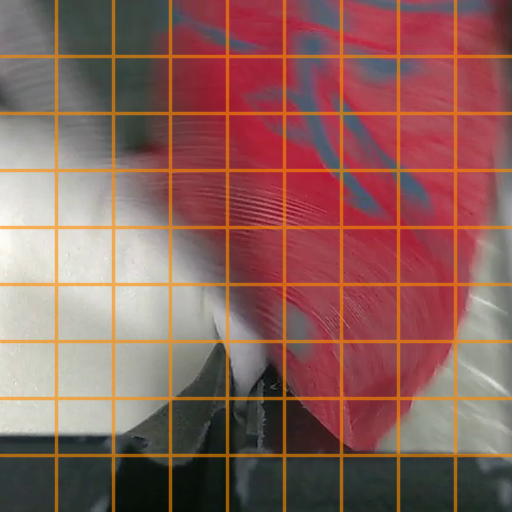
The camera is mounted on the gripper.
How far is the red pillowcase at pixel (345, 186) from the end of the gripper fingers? Distance from the claw tips to the red pillowcase at pixel (345, 186) is estimated at 0.180 metres.
